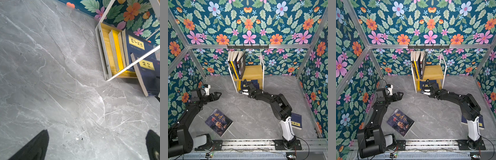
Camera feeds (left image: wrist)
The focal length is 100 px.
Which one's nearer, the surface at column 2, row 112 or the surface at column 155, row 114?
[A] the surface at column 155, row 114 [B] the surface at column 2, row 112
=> B
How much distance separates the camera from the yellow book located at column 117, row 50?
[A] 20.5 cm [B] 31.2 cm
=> B
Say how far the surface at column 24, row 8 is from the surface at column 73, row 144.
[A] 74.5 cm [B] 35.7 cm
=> B
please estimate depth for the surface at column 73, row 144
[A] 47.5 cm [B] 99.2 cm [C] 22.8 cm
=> C
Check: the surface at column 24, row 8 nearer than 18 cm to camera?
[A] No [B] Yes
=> A
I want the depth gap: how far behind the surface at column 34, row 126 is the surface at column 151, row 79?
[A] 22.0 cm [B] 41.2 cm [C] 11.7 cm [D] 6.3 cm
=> D
